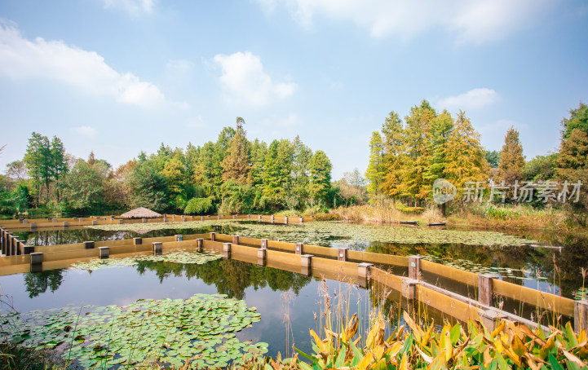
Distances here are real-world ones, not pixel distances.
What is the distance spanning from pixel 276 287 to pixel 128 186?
79.9 ft

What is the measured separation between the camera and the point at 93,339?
3.61 meters

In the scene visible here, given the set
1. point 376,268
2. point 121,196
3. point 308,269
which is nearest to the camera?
point 376,268

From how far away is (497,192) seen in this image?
21.9 m

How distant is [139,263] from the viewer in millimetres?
7999

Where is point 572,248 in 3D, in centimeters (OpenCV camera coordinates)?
(919, 210, 958)

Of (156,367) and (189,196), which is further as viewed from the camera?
(189,196)

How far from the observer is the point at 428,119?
2159 centimetres

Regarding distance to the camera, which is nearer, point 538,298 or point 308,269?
point 538,298

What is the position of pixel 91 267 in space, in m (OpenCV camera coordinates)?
(-5.39, 2.21, 7.41)

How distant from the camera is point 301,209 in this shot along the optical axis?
26230 mm

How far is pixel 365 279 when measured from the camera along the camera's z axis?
626cm

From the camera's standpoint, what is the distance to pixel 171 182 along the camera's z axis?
28.8 metres

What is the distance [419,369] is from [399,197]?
79.5 feet

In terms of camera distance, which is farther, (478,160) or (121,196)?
(121,196)

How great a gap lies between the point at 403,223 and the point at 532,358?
60.0 feet

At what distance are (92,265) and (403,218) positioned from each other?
56.8 feet

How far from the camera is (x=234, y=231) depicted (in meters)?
14.6

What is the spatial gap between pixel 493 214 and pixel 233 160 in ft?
74.2

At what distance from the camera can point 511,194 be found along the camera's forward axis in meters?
22.6

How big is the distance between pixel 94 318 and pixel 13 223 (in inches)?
695

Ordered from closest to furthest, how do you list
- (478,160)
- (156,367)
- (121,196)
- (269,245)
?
(156,367) < (269,245) < (478,160) < (121,196)

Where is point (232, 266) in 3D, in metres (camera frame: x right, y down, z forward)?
(-1.71, 2.27, 7.86)
